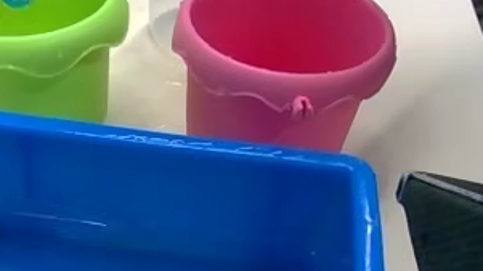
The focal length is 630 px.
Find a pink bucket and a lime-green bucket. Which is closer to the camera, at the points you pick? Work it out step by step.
Pink bucket: pixel (283, 48), depth ~ 37.2 cm
Lime-green bucket: pixel (37, 60), depth ~ 30.4 cm
Depths: 30.4 < 37.2
Answer: lime-green bucket
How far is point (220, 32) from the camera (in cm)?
35.2
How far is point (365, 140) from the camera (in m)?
0.398
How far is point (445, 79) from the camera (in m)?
0.448
